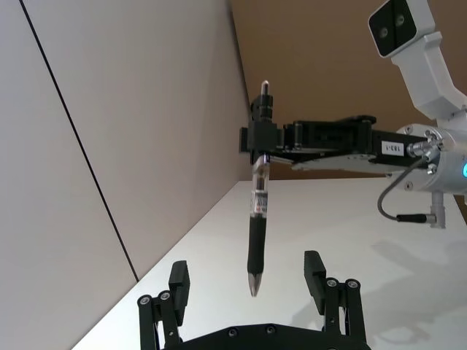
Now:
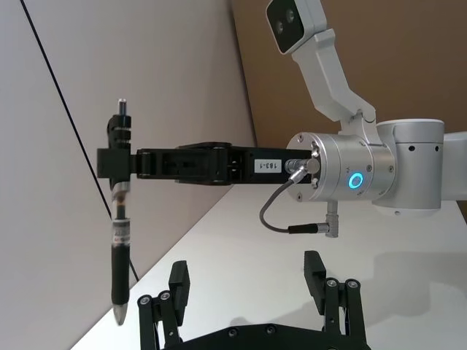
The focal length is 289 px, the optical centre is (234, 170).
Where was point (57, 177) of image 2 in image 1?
[56, 178]
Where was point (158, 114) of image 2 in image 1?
[158, 115]
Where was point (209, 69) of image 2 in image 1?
[209, 70]
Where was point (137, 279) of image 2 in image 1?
[137, 280]
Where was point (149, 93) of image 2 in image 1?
[148, 94]
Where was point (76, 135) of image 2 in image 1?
[76, 136]
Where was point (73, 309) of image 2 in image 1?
[73, 310]
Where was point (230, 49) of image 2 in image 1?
[229, 50]
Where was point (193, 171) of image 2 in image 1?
moved
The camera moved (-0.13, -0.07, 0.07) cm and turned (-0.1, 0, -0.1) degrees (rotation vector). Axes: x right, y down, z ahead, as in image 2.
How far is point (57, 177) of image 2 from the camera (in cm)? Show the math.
In image 1: (56, 178)
Lens distortion: small
Without the rotation = (56, 178) rotated by (0.1, 0, 0.1) degrees = (56, 177)
Disparity in x = 56 - 57 = -1 px, too small to triangulate
Depth: about 39.0 cm
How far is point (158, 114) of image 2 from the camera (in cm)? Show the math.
In image 1: (158, 115)
Lens distortion: small
Without the rotation = (158, 115) rotated by (0.1, 0, 0.1) degrees = (158, 114)
Disparity in x = 158 - 158 = 0 px, too small to triangulate
Depth: about 56.3 cm
